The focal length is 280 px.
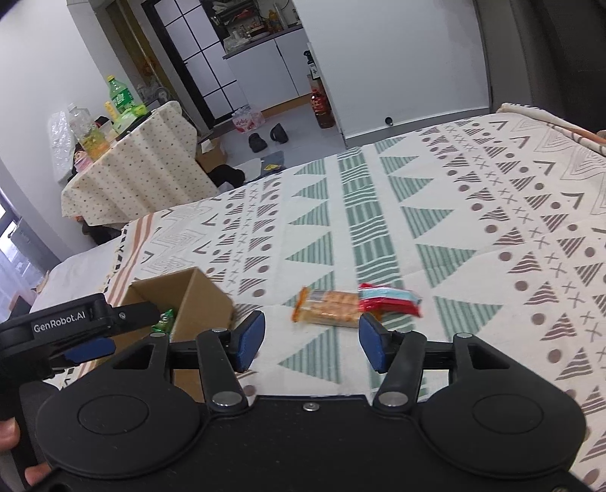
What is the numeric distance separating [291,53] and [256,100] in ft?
1.916

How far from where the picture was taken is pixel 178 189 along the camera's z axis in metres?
0.853

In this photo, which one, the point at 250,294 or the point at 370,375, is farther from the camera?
the point at 250,294

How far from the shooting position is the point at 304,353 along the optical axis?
302 millimetres

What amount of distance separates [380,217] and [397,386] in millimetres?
372

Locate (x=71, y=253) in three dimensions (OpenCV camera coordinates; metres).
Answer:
(-1.444, 0.030, 1.244)

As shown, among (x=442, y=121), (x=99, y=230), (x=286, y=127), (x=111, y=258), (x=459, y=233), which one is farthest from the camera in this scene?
(x=286, y=127)

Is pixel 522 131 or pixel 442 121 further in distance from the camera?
pixel 442 121

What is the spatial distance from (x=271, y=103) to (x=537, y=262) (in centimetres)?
272.2

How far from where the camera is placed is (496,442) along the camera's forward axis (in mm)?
36

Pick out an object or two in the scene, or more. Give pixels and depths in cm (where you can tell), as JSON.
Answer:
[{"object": "clear-wrapped biscuit pack", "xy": [327, 307]}, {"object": "red-and-pale-blue wrapper", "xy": [390, 299], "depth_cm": 28.3}]

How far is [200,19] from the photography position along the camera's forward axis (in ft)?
6.912

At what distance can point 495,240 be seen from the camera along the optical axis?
0.304m

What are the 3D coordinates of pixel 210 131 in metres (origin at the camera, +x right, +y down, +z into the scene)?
(-1.192, -1.392, 3.004)

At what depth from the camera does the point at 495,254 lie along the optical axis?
0.292m

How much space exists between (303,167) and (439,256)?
381 millimetres

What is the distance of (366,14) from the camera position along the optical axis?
3.276 feet

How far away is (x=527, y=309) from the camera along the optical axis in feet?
0.758
